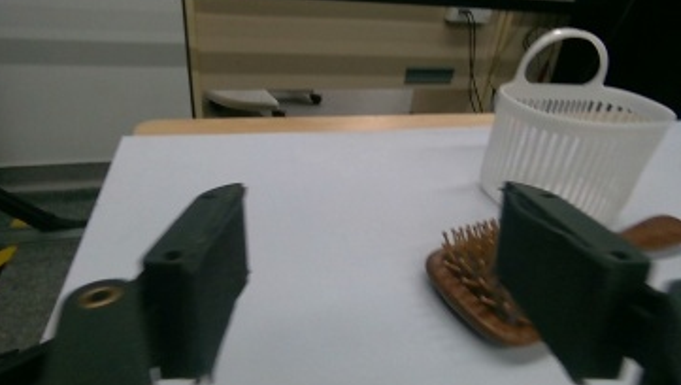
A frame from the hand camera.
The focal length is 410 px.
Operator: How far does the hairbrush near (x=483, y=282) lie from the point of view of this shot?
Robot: Approximately 24.8 cm
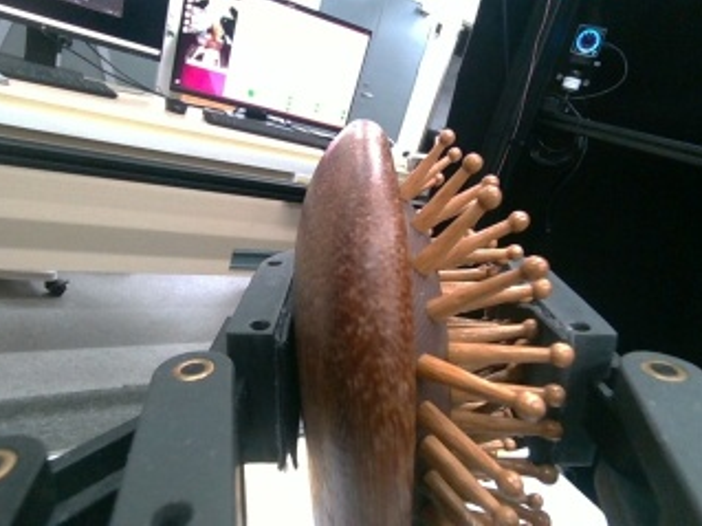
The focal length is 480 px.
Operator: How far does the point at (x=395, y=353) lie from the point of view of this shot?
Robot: Approximately 7.1 cm
